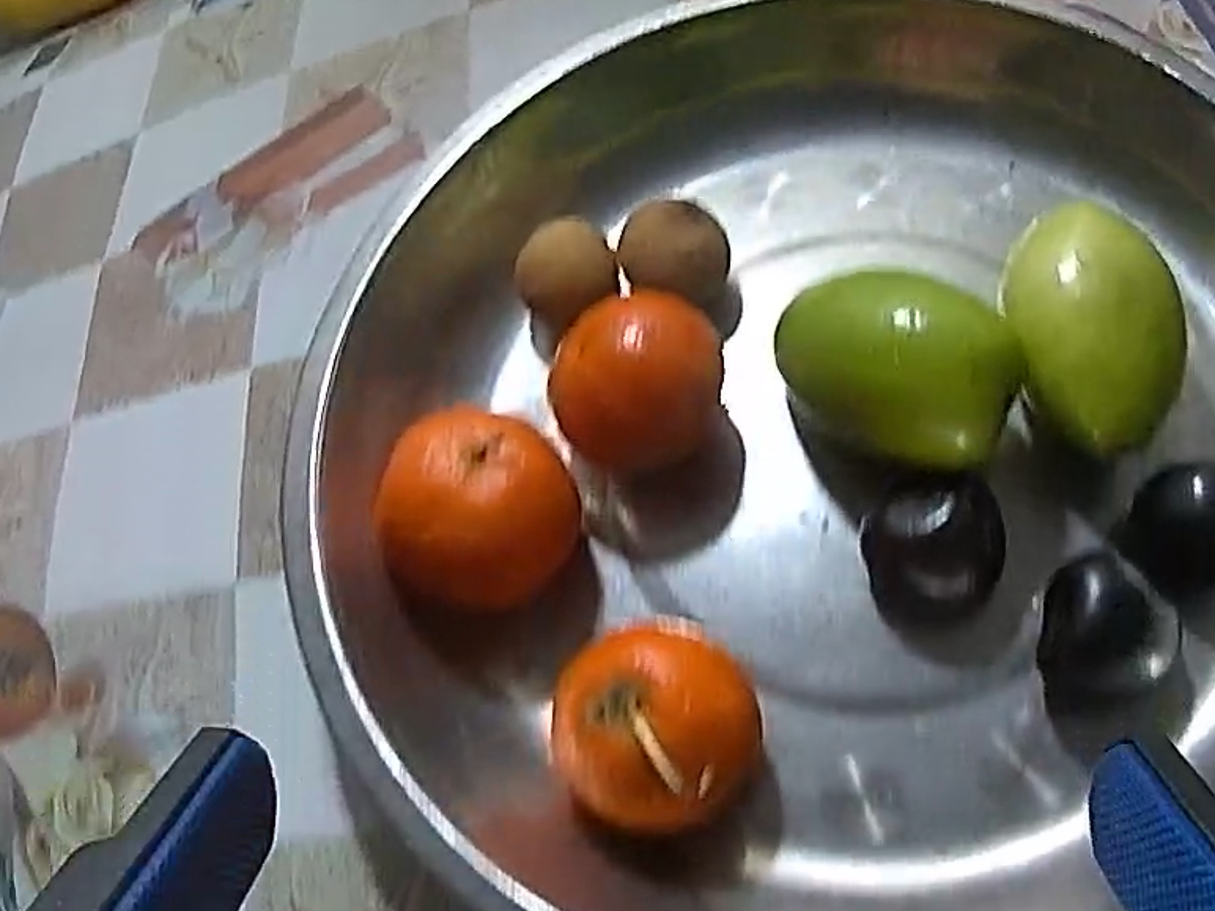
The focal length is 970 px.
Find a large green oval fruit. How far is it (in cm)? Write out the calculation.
Location: (902, 364)
Opposite edges: (860, 449), (929, 277)
Apparent span = √((929 − 860)² + (449 − 277)²) = 185 px
Physical span ≈ 3.5 cm
Distance from the camera = focal length × physical span ÷ apparent span = 970 × 3.5 ÷ 185 = 18.4 cm
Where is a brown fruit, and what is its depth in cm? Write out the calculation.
Location: (562, 271)
Opposite edges: (520, 298), (607, 241)
Apparent span = √((607 − 520)² + (298 − 241)²) = 104 px
Physical span ≈ 2.3 cm
Distance from the camera = focal length × physical span ÷ apparent span = 970 × 2.3 ÷ 104 = 21.5 cm
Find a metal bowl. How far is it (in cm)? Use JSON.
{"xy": [902, 889], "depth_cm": 16.0}
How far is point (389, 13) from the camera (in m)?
0.30
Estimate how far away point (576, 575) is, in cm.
19.9
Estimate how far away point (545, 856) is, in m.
0.16
